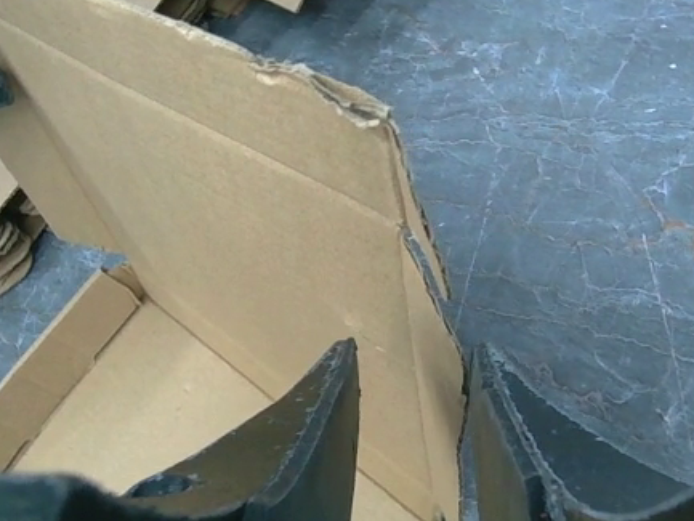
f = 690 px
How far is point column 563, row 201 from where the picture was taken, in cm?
Somewhere near 30.6 cm.
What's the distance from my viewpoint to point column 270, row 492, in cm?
Close to 7.1 cm.
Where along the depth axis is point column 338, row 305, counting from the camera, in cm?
Maybe 18.8 cm.
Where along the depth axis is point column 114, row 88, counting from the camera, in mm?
Its depth is about 196 mm.
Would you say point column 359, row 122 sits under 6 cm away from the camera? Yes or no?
no
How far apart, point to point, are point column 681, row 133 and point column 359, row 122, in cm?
I get 22.9 cm.
